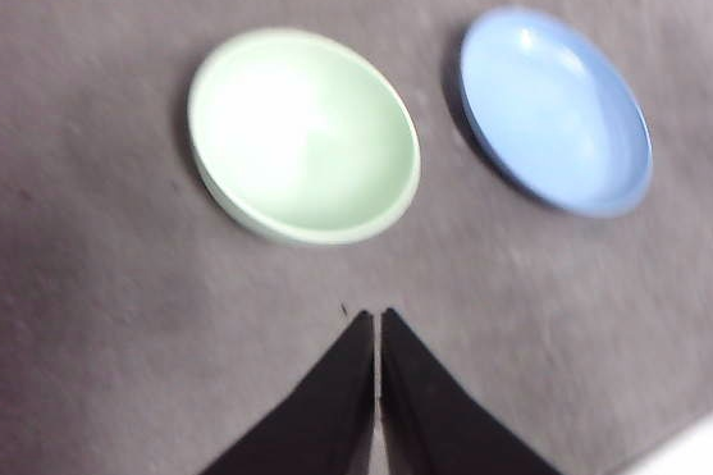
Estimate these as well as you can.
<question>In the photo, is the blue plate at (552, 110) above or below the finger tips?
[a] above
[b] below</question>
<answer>a</answer>
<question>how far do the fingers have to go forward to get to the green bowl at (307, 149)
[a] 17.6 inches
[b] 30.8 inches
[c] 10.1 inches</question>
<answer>c</answer>
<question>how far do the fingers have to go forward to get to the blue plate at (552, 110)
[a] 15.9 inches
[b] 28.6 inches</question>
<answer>a</answer>
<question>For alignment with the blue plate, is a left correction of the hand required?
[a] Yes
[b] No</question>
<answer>b</answer>
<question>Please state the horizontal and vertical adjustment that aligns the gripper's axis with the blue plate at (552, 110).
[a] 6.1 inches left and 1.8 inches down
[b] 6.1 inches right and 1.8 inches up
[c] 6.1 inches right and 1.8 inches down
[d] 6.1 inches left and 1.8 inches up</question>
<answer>c</answer>
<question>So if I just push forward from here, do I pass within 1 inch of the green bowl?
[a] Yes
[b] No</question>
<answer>b</answer>
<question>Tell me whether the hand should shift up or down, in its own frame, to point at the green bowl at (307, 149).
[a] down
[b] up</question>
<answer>a</answer>
